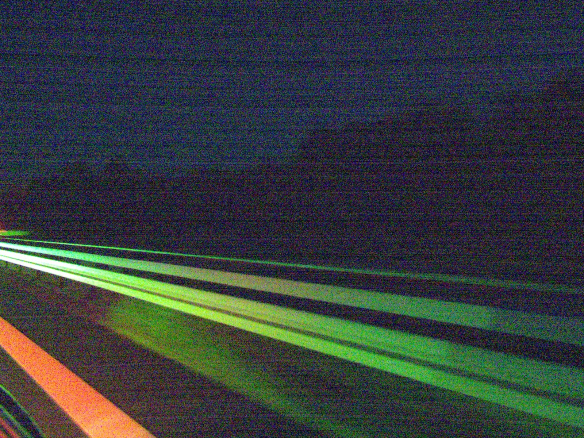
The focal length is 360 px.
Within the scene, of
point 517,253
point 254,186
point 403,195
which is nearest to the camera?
point 517,253

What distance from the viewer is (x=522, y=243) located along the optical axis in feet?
69.8

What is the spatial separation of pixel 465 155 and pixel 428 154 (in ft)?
9.84

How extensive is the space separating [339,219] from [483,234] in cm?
1167

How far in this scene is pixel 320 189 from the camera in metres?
34.8

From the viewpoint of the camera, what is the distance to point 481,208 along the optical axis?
24139 mm

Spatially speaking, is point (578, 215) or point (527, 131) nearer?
point (578, 215)

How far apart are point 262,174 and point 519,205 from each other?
2576 cm

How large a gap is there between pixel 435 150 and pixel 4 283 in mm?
27135

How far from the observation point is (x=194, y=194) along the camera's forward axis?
156ft

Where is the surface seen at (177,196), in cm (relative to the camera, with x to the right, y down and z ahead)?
(-1616, -305, 5155)

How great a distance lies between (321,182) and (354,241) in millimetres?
10178

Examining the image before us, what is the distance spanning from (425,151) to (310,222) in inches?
451

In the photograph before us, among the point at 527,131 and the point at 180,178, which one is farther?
the point at 180,178

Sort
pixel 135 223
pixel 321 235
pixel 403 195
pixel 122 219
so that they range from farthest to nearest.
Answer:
pixel 122 219 > pixel 135 223 > pixel 321 235 > pixel 403 195

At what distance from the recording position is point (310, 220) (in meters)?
33.6

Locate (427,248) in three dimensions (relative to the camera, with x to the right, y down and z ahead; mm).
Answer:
(8195, 1717, 22067)

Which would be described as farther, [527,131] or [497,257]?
[527,131]

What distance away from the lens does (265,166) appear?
42531 millimetres

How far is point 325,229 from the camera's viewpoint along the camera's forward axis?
31781 millimetres

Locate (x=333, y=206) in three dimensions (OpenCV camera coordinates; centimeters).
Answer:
(376, -114, 3278)

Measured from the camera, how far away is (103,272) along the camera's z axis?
11744 mm

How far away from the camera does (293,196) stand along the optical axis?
118 feet
